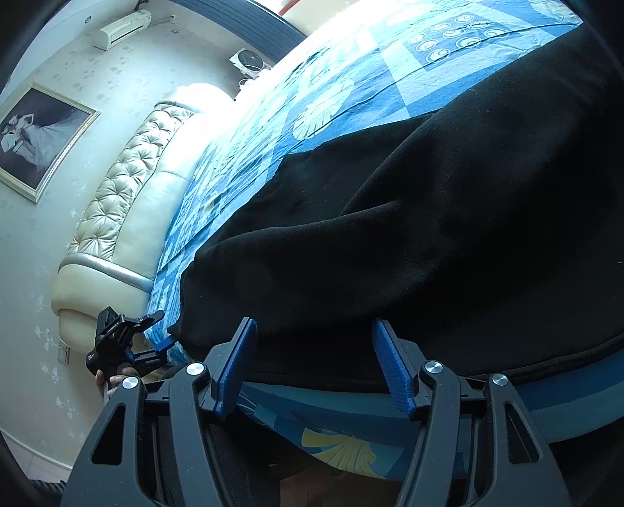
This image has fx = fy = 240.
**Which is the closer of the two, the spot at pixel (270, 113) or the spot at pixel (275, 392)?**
The spot at pixel (275, 392), it seems.

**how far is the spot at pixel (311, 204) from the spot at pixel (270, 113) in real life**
Estimated: 18.8 inches.

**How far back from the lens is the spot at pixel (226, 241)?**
8.8 inches.

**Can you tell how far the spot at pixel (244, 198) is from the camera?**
I'd say 14.6 inches.

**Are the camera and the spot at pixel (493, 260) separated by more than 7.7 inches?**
no

